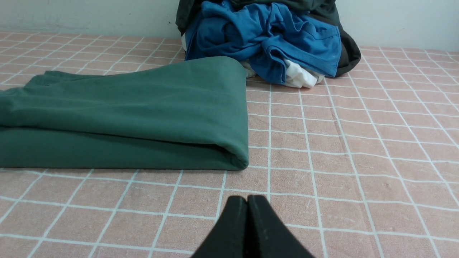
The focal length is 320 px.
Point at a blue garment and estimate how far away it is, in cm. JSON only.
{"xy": [265, 35], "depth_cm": 53.5}
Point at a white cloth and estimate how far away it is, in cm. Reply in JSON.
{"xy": [302, 77], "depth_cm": 52.4}
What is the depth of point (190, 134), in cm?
34.0
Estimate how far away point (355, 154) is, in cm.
39.4
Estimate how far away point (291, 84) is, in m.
0.538
